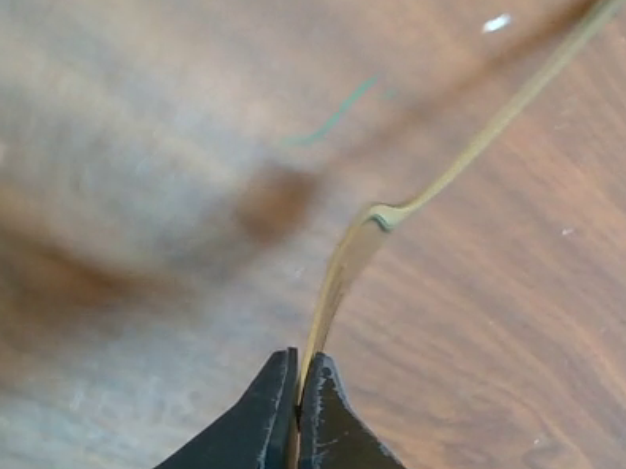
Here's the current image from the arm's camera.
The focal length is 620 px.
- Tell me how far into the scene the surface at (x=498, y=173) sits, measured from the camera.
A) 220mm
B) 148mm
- A)
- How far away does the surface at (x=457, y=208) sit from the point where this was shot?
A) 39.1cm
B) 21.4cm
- B)
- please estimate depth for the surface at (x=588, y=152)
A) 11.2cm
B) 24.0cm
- B)
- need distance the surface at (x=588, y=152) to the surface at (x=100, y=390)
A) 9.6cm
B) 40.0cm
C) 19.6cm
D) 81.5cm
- C)
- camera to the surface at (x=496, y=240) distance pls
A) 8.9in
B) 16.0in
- A)
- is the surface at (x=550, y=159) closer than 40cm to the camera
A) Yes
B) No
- A)
